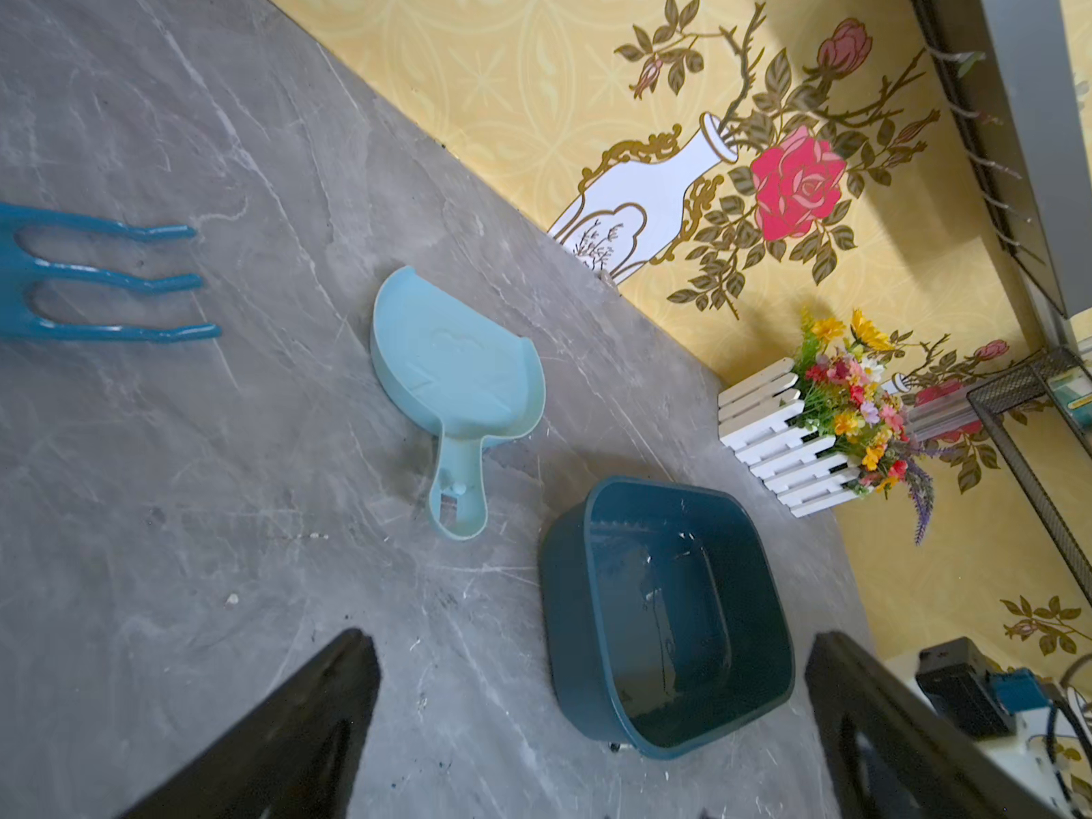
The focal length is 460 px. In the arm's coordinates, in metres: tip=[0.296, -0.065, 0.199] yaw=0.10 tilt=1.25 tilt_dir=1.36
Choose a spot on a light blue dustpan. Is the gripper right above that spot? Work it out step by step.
Light blue dustpan: pixel (461, 377)
Where the gripper would land: (293, 721)
Offset right in the picture ≈ 0.045 m
Offset up in the picture ≈ 0.217 m
Picture right, in the arm's axes = (cos(yaw), sin(yaw)) = (cos(0.10), sin(0.10)) = (0.995, 0.100)
Picture up, in the arm's axes = (-sin(yaw), cos(yaw)) = (-0.100, 0.995)
Move = offset right × picture right + offset up × picture up = 0.045 × (0.995, 0.100) + 0.217 × (-0.100, 0.995) = (0.023, 0.220) m
Goal = tip + move = (0.296, -0.065) + (0.023, 0.220) = (0.319, 0.155) m
Length of the move = √(0.023² + 0.220²) = 0.221 m
Lined up (within 0.02 m)? 0.221 ≥ 0.02, so no
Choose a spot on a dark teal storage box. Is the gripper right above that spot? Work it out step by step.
Dark teal storage box: pixel (666, 624)
Where the gripper would land: (293, 721)
Offset right in the picture ≈ 0.279 m
Offset up in the picture ≈ 0.083 m
Picture right, in the arm's axes = (cos(yaw), sin(yaw)) = (cos(0.10), sin(0.10)) = (0.995, 0.100)
Picture up, in the arm's axes = (-sin(yaw), cos(yaw)) = (-0.100, 0.995)
Move = offset right × picture right + offset up × picture up = 0.279 × (0.995, 0.100) + 0.083 × (-0.100, 0.995) = (0.269, 0.110) m
Goal = tip + move = (0.296, -0.065) + (0.269, 0.110) = (0.565, 0.045) m
Length of the move = √(0.269² + 0.110²) = 0.291 m
Lined up (within 0.02 m)? 0.291 ≥ 0.02, so no
